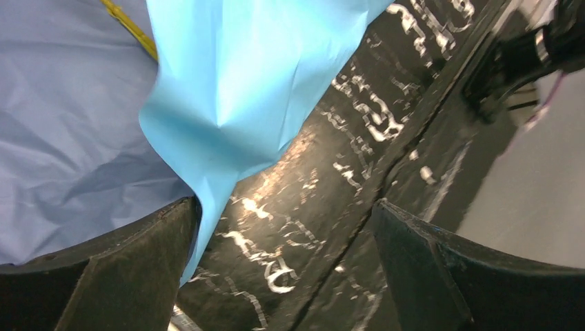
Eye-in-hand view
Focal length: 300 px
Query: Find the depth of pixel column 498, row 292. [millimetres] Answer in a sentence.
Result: The distance from the camera to pixel column 498, row 292 is 61 millimetres.
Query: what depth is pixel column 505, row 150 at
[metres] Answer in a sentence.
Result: From the viewpoint of this photo, pixel column 505, row 150 is 0.435 metres away.
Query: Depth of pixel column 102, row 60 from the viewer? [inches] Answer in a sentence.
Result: The estimated depth of pixel column 102, row 60 from the camera is 10.0 inches.
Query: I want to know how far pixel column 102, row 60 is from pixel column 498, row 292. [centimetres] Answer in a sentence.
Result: distance from pixel column 102, row 60 to pixel column 498, row 292 is roughly 30.5 centimetres
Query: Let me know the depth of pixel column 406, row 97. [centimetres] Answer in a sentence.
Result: Pixel column 406, row 97 appears at a camera distance of 37.5 centimetres.
